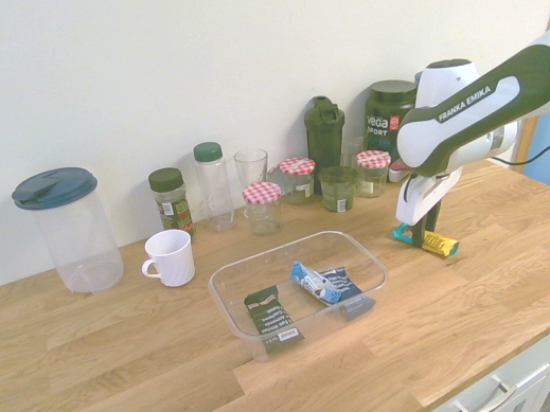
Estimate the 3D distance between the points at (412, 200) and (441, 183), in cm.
10.2
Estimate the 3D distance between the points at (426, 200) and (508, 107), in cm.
29.7
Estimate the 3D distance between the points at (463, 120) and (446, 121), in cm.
2.5
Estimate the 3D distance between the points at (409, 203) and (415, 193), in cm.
2.2
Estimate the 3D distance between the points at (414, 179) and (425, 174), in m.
0.111
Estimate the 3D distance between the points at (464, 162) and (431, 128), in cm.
8.5
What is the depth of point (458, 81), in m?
0.617
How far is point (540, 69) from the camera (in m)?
0.414
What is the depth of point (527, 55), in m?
0.424
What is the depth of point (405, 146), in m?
0.594
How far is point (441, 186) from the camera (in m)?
0.774
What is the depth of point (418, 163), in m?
0.588
